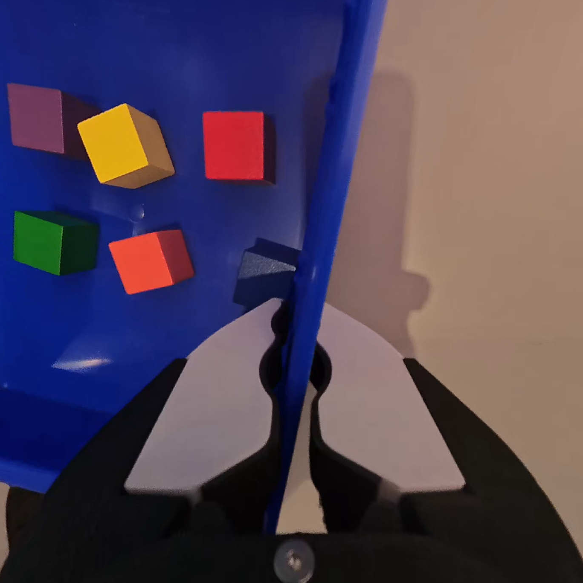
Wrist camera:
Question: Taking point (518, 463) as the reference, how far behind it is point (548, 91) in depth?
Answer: 0.09 meters more distance.

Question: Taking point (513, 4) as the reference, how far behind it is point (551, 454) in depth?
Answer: 0.03 meters more distance.

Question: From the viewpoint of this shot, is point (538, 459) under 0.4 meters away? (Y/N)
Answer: Y.

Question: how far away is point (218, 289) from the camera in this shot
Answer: Around 0.18 meters.

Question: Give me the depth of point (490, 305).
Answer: It's 0.17 meters away.

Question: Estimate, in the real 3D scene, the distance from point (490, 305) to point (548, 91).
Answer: About 0.09 meters apart.

